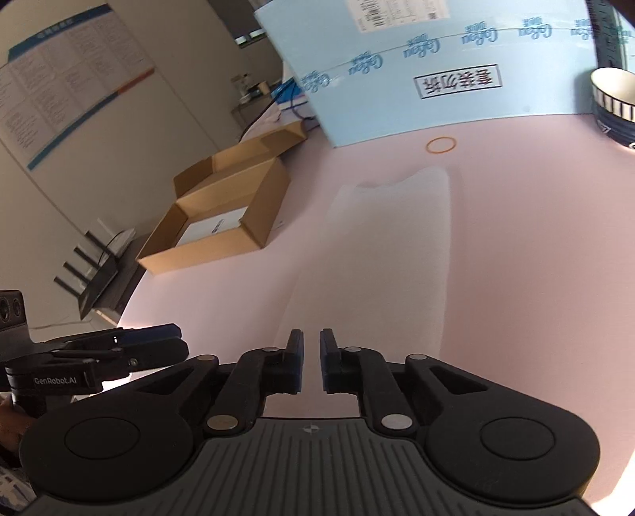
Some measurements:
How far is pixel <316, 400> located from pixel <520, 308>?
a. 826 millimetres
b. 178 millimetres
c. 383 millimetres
b

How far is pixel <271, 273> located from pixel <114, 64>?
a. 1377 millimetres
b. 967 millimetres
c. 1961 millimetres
c

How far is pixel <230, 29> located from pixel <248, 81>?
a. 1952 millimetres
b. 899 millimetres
b

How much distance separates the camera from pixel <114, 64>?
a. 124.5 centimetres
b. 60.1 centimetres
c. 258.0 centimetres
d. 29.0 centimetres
a

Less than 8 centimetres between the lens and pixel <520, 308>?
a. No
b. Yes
a

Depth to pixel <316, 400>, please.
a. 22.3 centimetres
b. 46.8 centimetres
a

